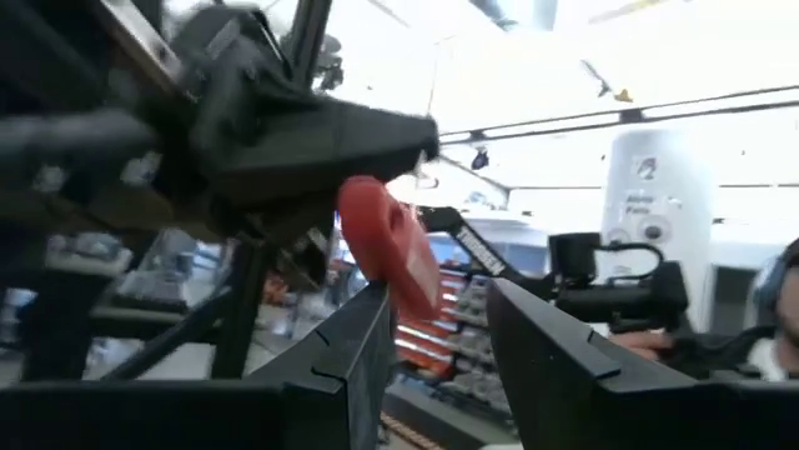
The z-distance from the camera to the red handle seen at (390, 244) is 4.2 inches.
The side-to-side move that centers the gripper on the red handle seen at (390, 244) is 0.5 inches left.
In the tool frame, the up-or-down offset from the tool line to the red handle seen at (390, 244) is 0.6 inches up.
